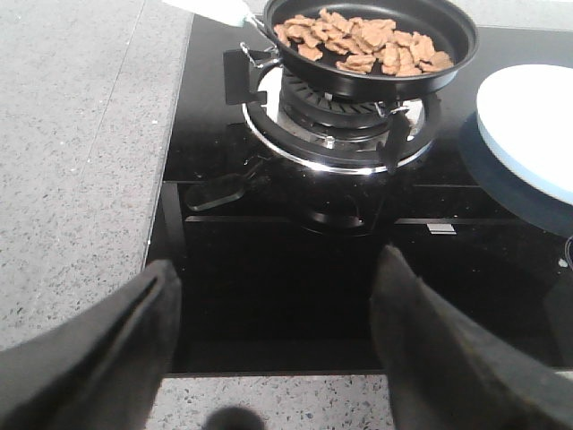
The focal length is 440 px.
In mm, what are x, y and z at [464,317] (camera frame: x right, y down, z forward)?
(34, 24, 85)

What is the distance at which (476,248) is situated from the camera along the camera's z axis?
1.024 feet

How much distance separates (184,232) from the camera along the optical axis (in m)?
0.305

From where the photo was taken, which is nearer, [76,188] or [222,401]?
[222,401]

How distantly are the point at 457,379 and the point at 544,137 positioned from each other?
15.02 inches

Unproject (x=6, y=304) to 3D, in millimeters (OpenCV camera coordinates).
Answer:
(-167, 65, 264)

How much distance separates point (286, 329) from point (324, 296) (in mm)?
33

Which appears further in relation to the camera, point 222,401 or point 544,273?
point 544,273

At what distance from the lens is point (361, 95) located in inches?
12.28

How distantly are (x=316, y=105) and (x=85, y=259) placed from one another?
203 mm

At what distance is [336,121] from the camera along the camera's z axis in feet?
1.158

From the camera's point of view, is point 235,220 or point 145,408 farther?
point 235,220

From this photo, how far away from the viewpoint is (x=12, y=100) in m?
0.388

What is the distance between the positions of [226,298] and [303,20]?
0.757ft

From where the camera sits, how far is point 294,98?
14.34 inches

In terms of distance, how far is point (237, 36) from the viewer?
48.7cm

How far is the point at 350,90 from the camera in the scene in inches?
12.18
